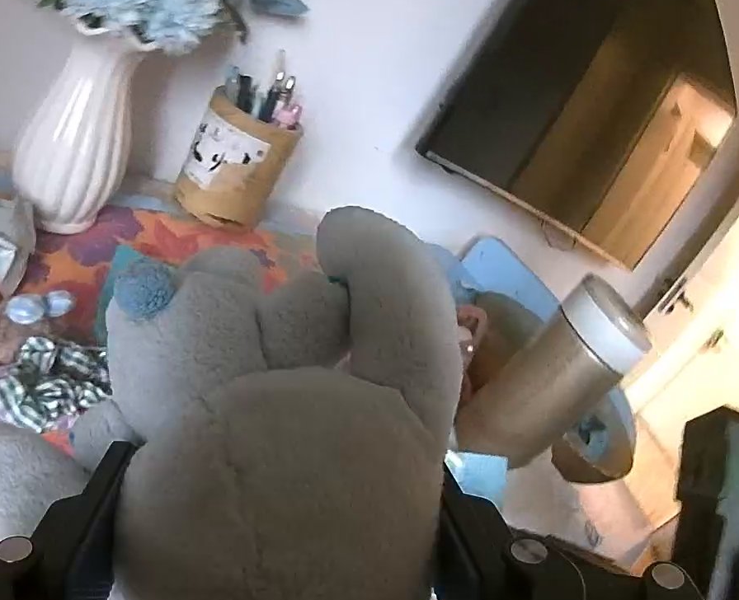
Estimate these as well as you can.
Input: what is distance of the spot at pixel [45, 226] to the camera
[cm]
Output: 33.0 centimeters, roughly.
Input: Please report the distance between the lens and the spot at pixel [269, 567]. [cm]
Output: Close to 7.5 centimeters.
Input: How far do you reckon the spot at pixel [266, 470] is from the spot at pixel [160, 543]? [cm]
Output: The distance is about 2.4 centimeters.
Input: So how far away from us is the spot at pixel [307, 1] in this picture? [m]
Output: Approximately 0.446 meters.
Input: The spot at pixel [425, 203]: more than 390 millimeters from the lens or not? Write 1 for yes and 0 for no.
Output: 1
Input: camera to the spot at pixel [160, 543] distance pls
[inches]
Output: That's 3.0 inches.
